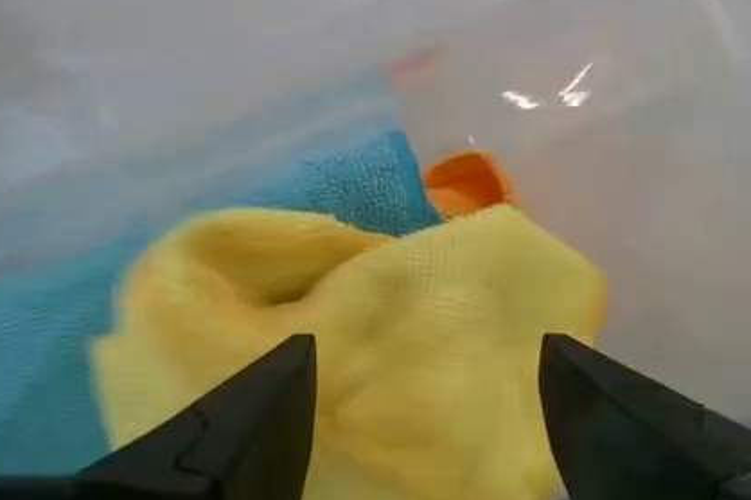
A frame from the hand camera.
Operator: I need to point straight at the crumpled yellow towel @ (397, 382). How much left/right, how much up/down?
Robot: Move 0.2 inches to the left and 0.7 inches down to align with the crumpled yellow towel @ (397, 382).
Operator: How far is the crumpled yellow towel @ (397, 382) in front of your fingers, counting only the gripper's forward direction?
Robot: About 1.0 inches along the axis.
